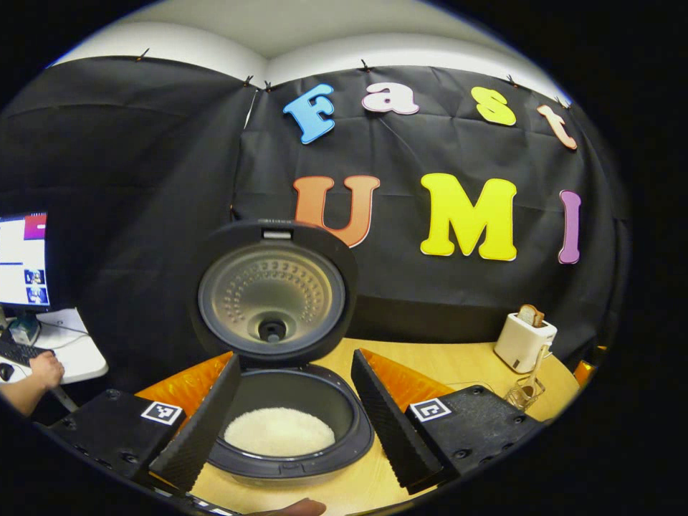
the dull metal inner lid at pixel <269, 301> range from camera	282 mm
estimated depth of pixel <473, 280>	631 mm
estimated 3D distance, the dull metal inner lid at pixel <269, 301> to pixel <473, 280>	615 mm
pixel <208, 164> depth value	728 mm
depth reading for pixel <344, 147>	759 mm
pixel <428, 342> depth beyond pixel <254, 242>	484 mm
